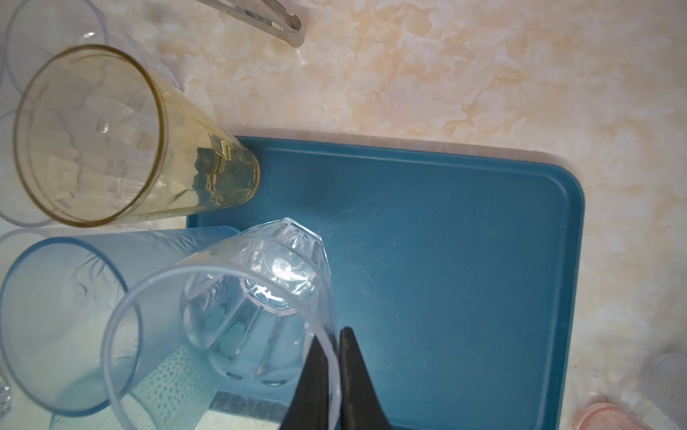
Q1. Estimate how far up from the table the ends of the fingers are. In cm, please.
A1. roughly 15.6 centimeters

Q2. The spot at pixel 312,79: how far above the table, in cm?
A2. roughly 0.0 centimeters

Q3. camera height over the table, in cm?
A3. roughly 24.9 centimeters

